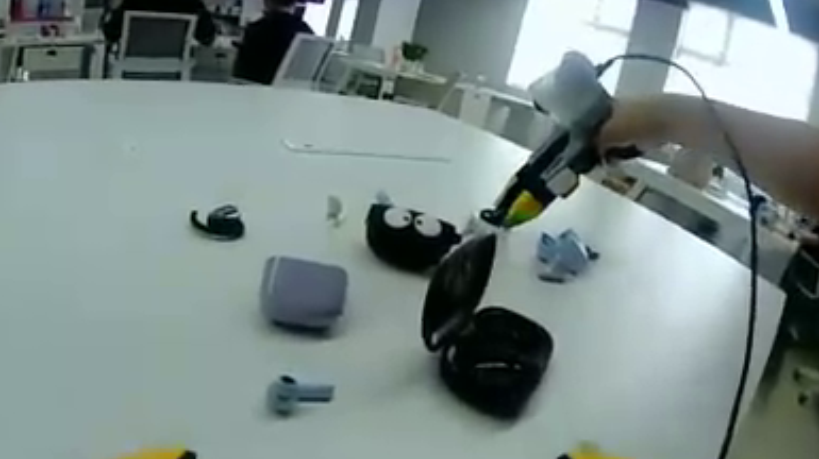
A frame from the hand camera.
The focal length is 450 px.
width of the grey case at column 305, row 290 in scene = 5 cm
the grey case at column 305, row 290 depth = 24 cm
proximity winner the grey-blue earbud vs the open black earbud case at column 494, row 355 = the grey-blue earbud
